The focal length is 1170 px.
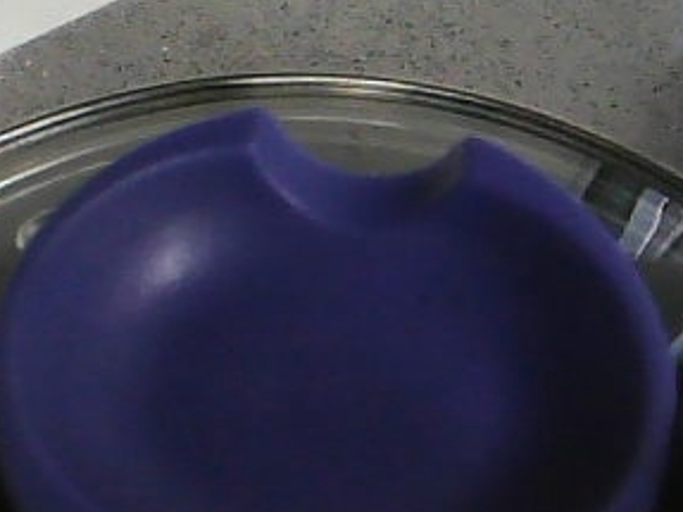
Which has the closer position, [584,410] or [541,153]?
[584,410]

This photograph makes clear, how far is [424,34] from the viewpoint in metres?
0.43

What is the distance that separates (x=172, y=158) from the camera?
4.22 inches

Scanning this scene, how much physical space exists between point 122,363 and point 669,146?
33.1 centimetres

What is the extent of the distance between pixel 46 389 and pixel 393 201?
1.37 inches

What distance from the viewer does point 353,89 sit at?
20.0 centimetres

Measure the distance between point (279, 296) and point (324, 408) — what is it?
0.01 metres

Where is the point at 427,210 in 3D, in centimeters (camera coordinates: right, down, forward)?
(0.8, -0.4, 10.8)

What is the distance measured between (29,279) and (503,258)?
1.62 inches

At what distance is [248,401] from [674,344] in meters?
0.10

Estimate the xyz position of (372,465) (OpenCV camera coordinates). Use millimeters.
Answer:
(2, 17, 99)

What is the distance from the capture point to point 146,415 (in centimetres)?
10.0

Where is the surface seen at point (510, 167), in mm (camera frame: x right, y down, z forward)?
(16, -8, 108)

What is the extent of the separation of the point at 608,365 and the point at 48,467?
0.04 meters

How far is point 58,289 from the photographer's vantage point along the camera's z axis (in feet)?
0.33

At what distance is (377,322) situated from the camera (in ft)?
0.35

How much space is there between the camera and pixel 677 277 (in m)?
0.18

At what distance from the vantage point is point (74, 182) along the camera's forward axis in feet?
0.62

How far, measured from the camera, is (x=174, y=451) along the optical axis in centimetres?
9.9
